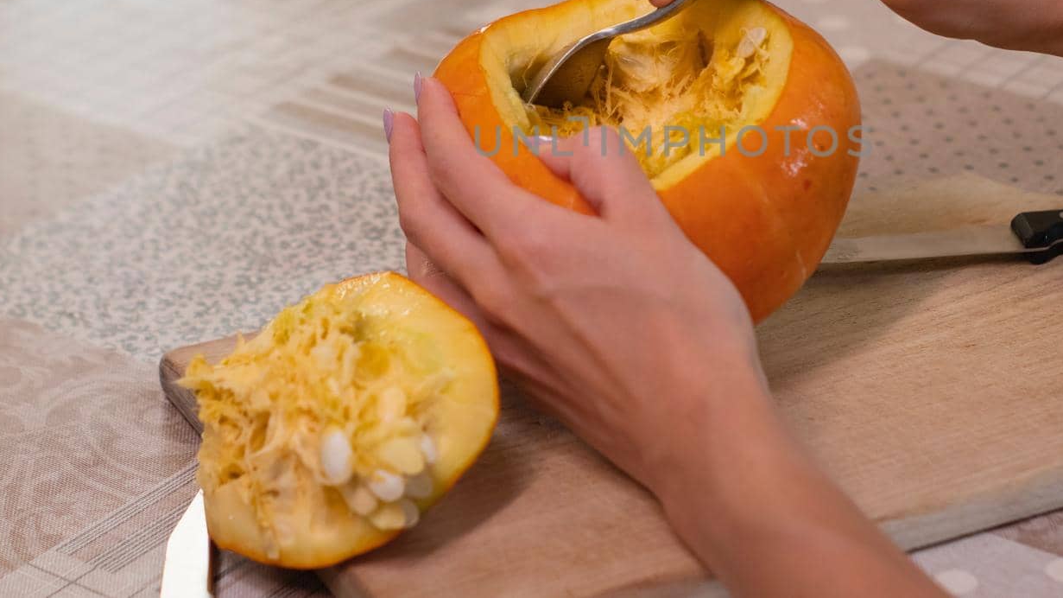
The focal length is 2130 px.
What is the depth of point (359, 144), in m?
0.920
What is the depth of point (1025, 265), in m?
0.767
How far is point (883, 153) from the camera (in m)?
0.896
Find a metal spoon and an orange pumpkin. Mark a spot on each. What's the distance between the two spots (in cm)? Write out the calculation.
Metal spoon: pixel (596, 44), depth ≈ 74.6 cm
Orange pumpkin: pixel (688, 121), depth ≈ 73.3 cm
Difference in the image plane ≈ 4.2 cm
Depth difference = 74.6 − 73.3 = 1.3 cm
Total distance = √(difference in the image plane² + depth difference²) = √(4.2² + 1.3²) = 4.4 cm
